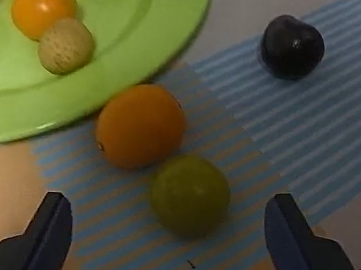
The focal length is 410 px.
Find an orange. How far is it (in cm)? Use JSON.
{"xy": [141, 125], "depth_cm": 14.9}
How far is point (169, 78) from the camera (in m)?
0.195
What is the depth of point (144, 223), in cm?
14.9
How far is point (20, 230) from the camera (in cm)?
15.0
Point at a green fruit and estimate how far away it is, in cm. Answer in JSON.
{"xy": [190, 195], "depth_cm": 13.2}
